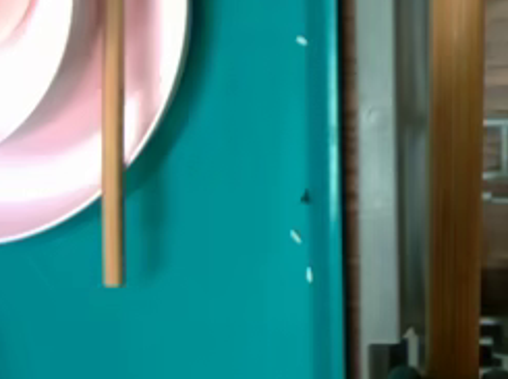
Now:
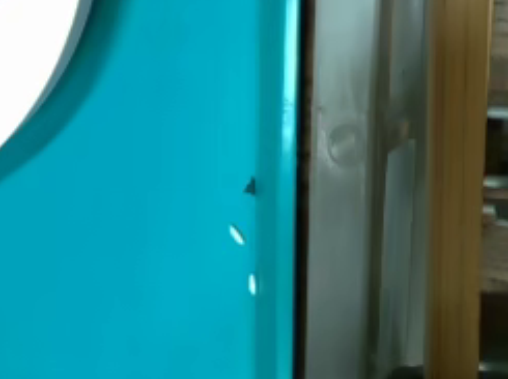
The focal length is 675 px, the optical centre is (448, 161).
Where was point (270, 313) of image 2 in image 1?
[324, 297]
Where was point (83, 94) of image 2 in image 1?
[177, 135]
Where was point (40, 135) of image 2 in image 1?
[145, 169]
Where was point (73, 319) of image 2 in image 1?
[170, 313]
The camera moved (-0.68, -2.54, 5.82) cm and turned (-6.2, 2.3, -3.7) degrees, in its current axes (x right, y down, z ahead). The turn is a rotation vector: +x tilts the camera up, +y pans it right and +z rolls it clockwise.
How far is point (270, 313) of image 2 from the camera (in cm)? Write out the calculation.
Same point in image 1: (324, 297)
Lens distortion: small
Corrected for the turn = (324, 297) rotated by (6.2, -2.3, 3.7) degrees = (292, 214)
Parallax in y = 214 - 313 = -99 px
Pixels from centre = 214 - 161 = 53 px
Depth = (focal length × move down - pixels from centre × move ahead) / parallax = (675 × (-2.54) - 53 × 5.82) / (-99) = (-1714.5 - 308.46) / (-99) = -2022.96 / (-99) = 20.4 cm
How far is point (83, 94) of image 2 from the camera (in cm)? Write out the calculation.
Same point in image 1: (177, 135)
Lens distortion: small
Corrected for the turn = (177, 135) rotated by (6.2, -2.3, 3.7) degrees = (146, 41)
Parallax in x = 146 - 83 = 63 px
Pixels from centre = 146 - 448 = -302 px
Depth = (focal length × move right - pixels from centre × move ahead) / parallax = (675 × (-0.68) - (-302) × 5.82) / 63 = (-459 - (-1757.64)) / 63 = 1298.64 / 63 = 20.6 cm
